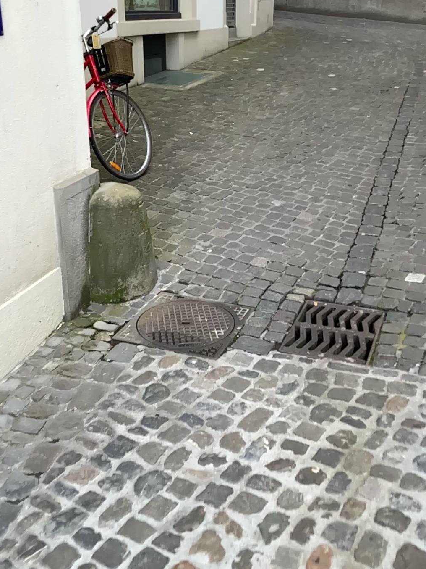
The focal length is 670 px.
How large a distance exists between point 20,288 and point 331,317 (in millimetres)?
1436

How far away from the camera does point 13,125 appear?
2.57m

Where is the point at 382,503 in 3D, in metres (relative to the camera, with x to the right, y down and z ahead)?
(0.51, 0.66, 2.03)

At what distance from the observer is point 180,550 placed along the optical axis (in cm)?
189

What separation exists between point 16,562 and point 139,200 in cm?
219

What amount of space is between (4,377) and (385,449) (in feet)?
4.97

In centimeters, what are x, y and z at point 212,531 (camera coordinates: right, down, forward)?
(0, 72, 196)

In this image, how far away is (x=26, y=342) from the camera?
2.85 metres

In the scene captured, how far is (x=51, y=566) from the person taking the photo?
186cm

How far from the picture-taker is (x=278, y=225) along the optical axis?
4.14 meters

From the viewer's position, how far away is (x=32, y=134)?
2710 millimetres

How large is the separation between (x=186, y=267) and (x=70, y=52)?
1.27 metres

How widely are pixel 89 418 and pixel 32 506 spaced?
0.47 m

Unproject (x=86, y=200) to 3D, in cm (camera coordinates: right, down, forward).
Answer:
(-61, -40, 318)

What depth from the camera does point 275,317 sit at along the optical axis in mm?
3189

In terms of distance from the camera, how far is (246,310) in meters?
3.24

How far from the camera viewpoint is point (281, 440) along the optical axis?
233cm

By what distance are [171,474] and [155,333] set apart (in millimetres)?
972
